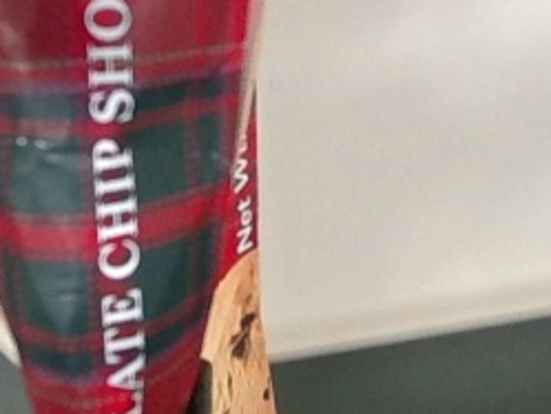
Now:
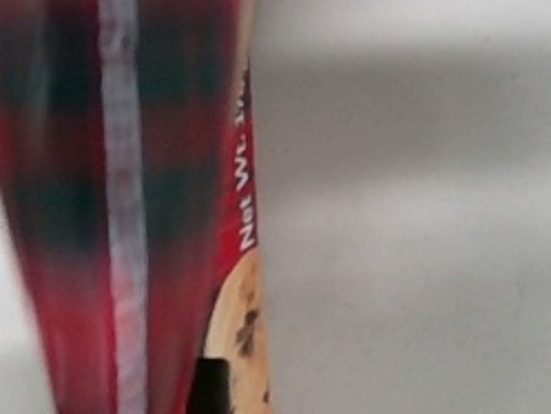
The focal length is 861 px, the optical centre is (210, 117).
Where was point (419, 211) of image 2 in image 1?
out of view
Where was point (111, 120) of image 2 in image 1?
moved
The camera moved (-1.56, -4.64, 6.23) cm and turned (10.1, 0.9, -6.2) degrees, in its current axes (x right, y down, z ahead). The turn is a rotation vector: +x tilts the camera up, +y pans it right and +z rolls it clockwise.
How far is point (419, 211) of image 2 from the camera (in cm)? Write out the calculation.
Match in image 1: out of view, so can't triangulate
Estimated depth: about 20.0 cm
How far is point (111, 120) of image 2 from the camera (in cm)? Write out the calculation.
Match in image 1: it moved, so can't triangulate
Estimated depth: about 9.0 cm
